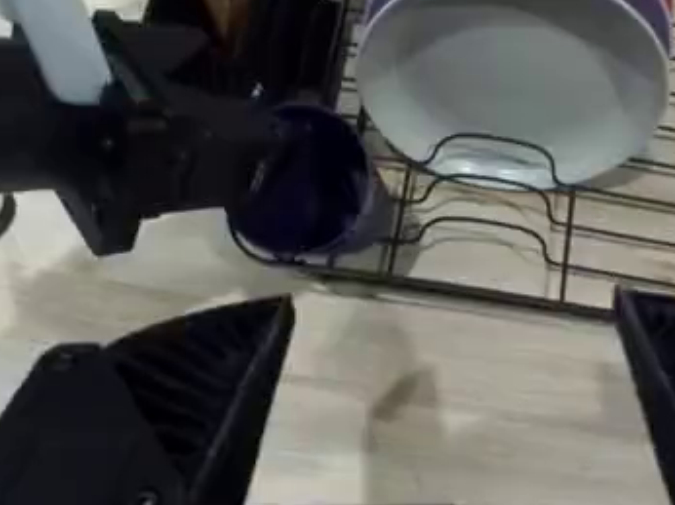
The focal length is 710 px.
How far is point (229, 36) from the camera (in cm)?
41.0
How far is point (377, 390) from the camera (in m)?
0.442
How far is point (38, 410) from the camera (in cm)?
13.0
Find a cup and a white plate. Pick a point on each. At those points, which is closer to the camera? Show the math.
Cup: pixel (307, 186), depth ≈ 36.7 cm
White plate: pixel (516, 88), depth ≈ 41.9 cm
Depths: 36.7 < 41.9
Closer: cup
